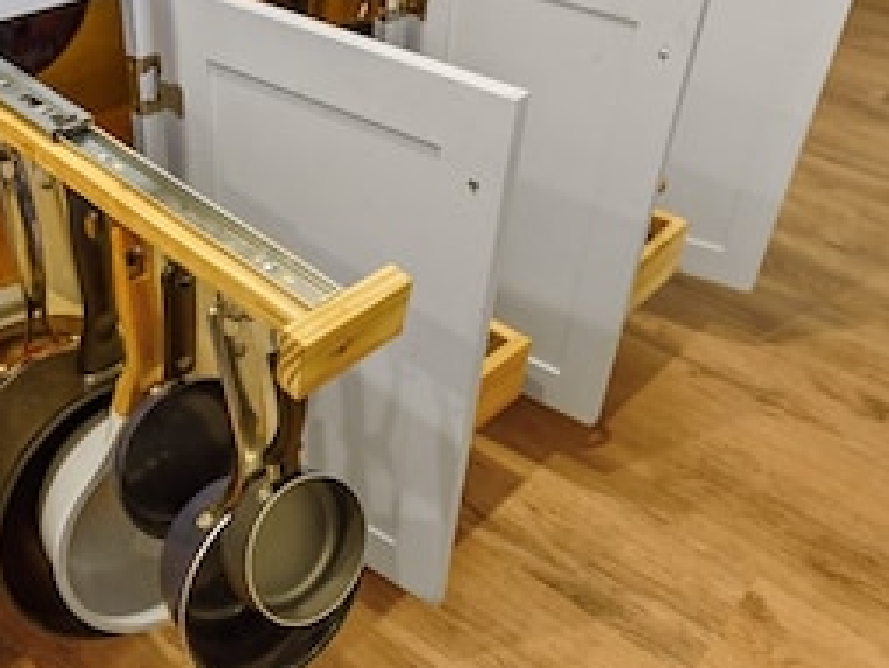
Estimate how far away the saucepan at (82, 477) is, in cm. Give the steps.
Edge pixels: (121, 246), (167, 622)
Real size ≈ 34.3 cm
Apparent size = √((167 - 121)² + (622 - 246)²) = 379 px
Focal length ≈ 1010 px
Depth = focal length × real size / apparent size = 1010 × 34.3 / 379 = 91.4 cm
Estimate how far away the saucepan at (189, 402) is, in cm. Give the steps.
Edge pixels: (196, 287), (132, 524)
Real size ≈ 20.8 cm
Apparent size = √((196 - 132)² + (524 - 287)²) = 245 px
Depth = focal length × real size / apparent size = 1010 × 20.8 / 245 = 85.7 cm
